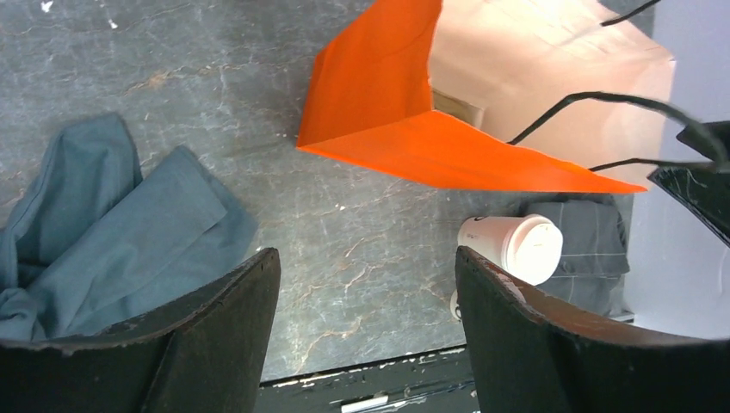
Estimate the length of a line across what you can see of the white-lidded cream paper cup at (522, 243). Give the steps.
Physical size ≈ 12.6 cm
Opposite edges: (471, 218), (558, 261)
Apparent size = √((558 − 471)² + (261 − 218)²) = 97 px
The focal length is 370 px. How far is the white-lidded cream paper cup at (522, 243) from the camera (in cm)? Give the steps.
Depth = focal length × physical size ÷ apparent size = 370 × 12.6 ÷ 97 = 48.1 cm
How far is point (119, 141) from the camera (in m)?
0.341
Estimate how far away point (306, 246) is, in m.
0.449
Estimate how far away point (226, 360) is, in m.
0.093
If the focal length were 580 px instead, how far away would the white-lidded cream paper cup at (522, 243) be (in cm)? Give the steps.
Depth = focal length × physical size ÷ apparent size = 580 × 12.6 ÷ 97 = 75.3 cm
